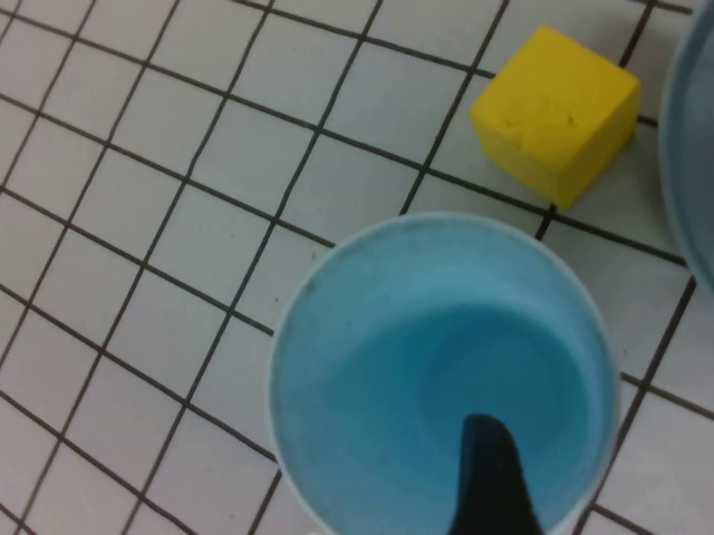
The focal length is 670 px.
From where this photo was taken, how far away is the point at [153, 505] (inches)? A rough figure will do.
10
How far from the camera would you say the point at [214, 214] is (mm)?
277
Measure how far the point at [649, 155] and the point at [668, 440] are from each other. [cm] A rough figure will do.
9
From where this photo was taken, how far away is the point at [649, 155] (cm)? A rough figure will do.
22
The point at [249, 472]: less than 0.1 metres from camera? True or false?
False
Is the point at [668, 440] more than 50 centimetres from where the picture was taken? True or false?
False
